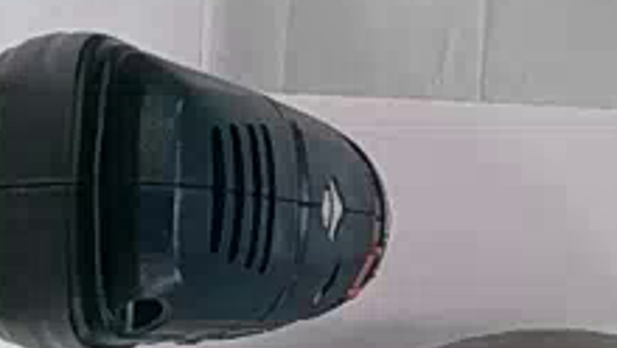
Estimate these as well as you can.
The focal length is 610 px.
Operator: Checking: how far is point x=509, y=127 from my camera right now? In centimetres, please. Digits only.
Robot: 31.4
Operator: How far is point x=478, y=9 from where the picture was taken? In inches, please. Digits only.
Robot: 35.3
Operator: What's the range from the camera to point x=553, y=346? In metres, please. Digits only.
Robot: 0.245
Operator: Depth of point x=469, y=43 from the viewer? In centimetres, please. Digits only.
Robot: 89.7
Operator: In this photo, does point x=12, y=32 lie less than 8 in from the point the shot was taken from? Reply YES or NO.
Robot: NO
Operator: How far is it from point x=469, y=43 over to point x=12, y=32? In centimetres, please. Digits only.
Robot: 69.2
